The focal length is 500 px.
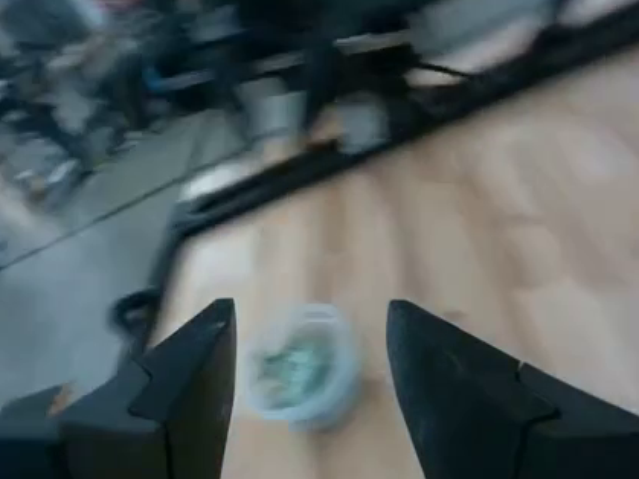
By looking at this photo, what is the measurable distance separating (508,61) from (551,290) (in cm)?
33.2

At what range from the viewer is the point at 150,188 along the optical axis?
10.848ft

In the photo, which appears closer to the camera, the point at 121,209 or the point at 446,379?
the point at 446,379

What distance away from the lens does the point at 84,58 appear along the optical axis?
3722 mm

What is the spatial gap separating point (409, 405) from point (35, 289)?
11.580 ft

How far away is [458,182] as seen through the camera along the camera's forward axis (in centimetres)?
52.1

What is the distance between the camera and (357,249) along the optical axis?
1.709ft

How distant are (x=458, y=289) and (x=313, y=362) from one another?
0.446 feet

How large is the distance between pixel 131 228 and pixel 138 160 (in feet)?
3.130

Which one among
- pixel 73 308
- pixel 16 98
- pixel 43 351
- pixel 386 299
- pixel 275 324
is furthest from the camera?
pixel 16 98

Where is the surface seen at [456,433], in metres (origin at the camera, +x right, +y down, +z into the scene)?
(0.021, 0.030, 0.078)

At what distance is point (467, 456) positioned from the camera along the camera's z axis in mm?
75

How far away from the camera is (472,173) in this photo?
520 millimetres

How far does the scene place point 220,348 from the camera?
0.083 metres

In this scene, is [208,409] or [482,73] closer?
[208,409]

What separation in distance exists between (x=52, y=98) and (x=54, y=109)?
83 millimetres

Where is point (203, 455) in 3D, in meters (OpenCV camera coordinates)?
(-0.018, 0.033, 0.075)

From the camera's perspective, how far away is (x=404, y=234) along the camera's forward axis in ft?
1.648

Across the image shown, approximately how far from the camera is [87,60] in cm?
373.4

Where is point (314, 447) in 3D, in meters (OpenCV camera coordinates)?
(-0.004, 0.160, 0.383)

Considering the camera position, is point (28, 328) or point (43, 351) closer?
point (43, 351)

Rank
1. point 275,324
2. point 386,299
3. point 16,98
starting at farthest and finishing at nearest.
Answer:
point 16,98 > point 275,324 > point 386,299

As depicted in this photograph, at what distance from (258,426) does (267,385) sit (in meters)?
0.041
